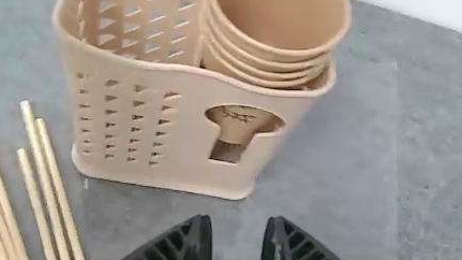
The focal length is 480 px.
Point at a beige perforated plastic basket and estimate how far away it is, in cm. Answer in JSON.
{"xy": [125, 16], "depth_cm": 30.9}
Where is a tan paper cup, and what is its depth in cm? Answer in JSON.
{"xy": [273, 1], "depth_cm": 28.6}
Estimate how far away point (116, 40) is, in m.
0.327
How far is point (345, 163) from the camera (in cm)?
43.8
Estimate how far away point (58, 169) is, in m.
0.365
